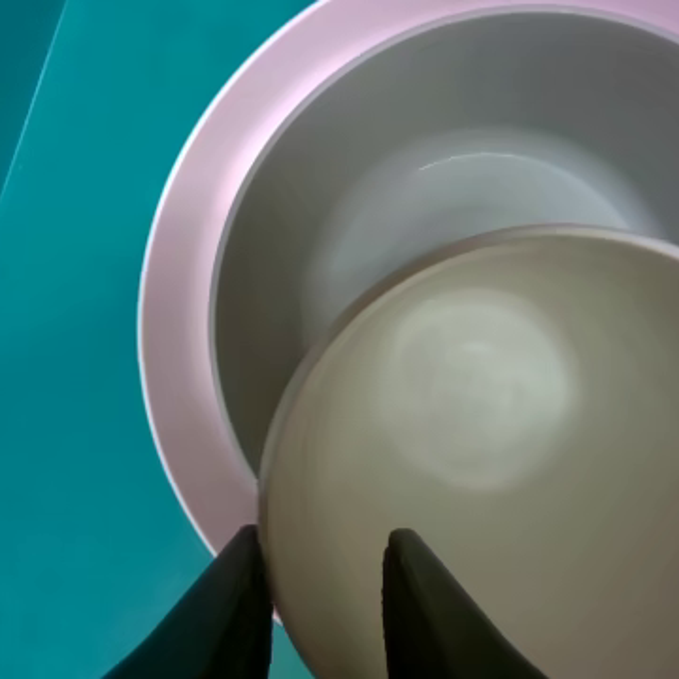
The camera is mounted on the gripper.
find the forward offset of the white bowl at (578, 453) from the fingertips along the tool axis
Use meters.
0.047 m

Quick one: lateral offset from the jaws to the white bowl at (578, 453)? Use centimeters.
right by 5.9 cm

